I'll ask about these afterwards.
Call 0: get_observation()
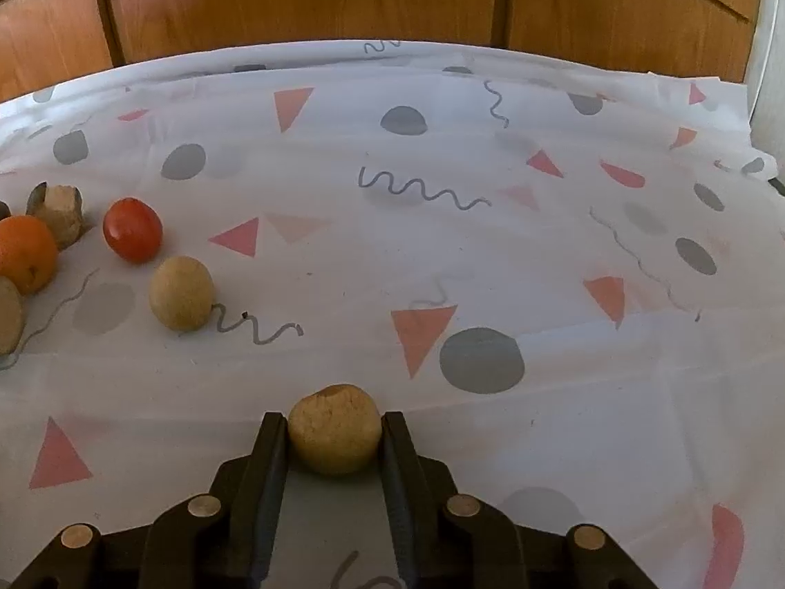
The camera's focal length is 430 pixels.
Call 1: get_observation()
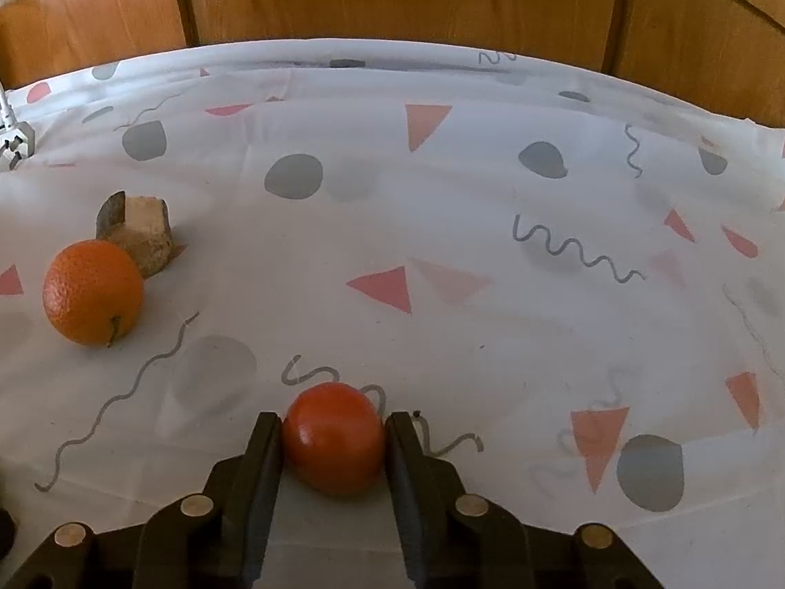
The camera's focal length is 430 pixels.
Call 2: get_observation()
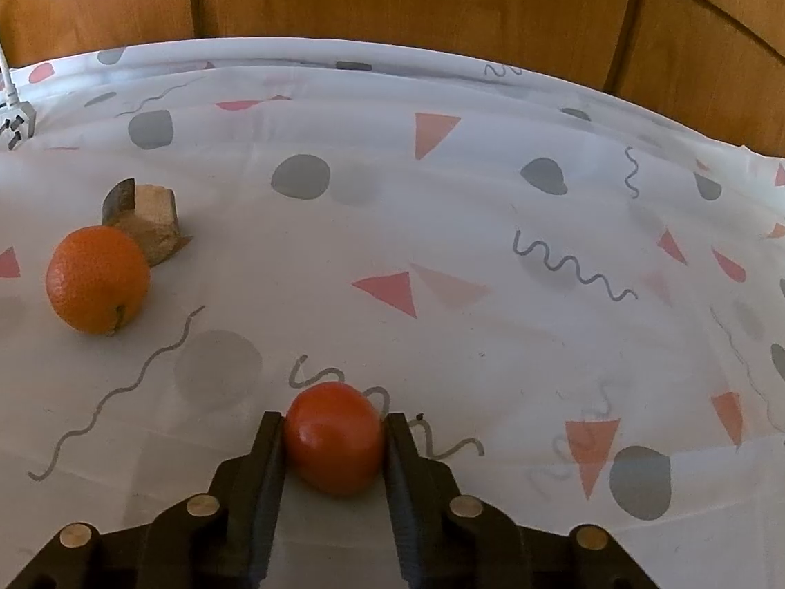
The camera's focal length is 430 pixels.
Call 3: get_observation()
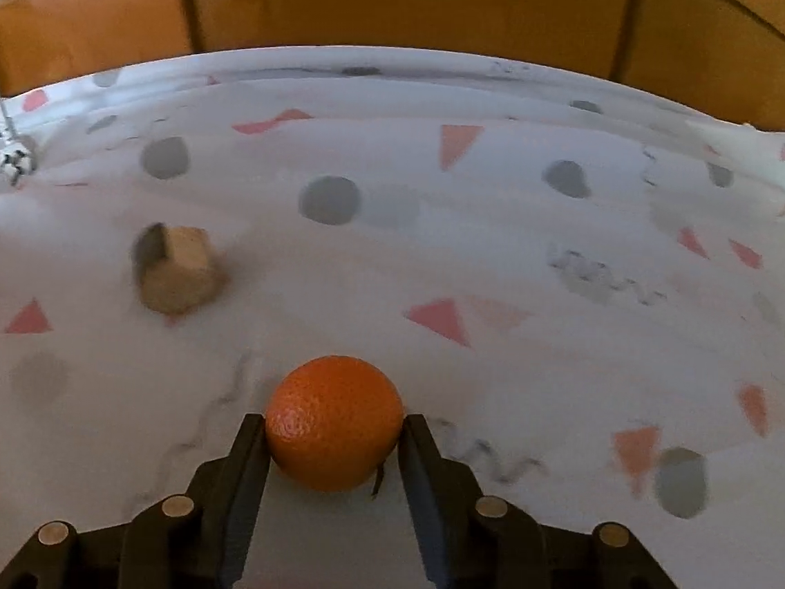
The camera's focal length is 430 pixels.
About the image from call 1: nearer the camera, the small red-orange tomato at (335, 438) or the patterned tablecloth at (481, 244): the small red-orange tomato
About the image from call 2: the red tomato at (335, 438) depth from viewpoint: 10.1 cm
